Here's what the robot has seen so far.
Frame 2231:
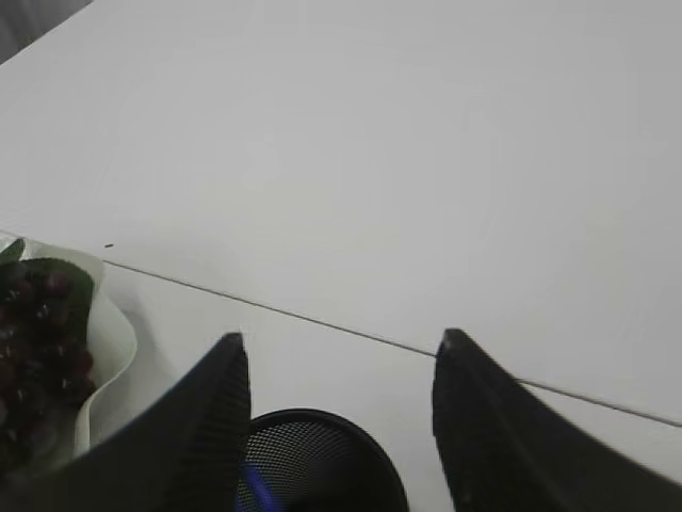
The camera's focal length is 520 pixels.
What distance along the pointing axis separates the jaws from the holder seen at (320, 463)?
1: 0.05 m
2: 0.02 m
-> 1
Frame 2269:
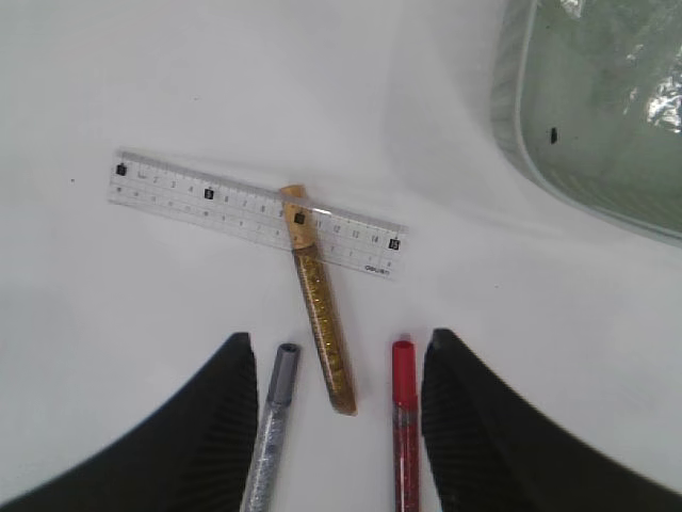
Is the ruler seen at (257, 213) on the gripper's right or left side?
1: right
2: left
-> 2
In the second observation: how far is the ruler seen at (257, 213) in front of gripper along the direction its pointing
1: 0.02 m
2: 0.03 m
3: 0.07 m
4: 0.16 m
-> 4
